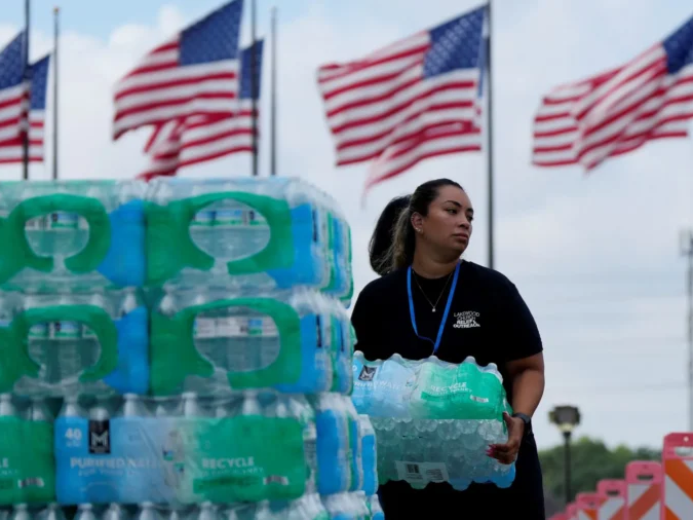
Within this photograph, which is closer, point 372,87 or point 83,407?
point 83,407

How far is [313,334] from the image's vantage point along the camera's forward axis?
664 centimetres

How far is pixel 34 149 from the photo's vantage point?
32.4 meters

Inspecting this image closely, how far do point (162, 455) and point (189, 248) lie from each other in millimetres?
771

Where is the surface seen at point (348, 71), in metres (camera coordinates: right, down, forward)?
(0.03, -2.98, 28.14)

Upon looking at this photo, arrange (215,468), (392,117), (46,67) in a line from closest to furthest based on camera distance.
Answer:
(215,468) → (392,117) → (46,67)

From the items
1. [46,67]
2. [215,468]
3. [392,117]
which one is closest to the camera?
[215,468]

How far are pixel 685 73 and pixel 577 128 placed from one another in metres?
2.07

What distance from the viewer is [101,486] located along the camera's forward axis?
21.5 feet

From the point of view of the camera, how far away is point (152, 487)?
6.54 metres

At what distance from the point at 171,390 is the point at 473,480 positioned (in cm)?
165

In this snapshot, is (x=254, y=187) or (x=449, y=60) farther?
(x=449, y=60)

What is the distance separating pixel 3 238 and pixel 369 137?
2139cm

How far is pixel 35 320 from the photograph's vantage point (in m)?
6.66

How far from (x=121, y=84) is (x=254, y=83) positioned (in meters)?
6.20

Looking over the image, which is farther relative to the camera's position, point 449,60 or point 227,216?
point 449,60

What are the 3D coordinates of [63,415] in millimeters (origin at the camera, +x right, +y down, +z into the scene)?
(-1052, 577, 6604)

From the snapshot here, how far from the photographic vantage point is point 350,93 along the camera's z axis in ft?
92.3

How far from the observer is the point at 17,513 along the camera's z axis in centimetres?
665

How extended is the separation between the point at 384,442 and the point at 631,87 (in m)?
22.3

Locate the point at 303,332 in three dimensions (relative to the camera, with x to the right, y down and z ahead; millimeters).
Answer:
(-160, 269, 6618)

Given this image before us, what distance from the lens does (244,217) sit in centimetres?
670

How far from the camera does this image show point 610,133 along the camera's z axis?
28.7 metres
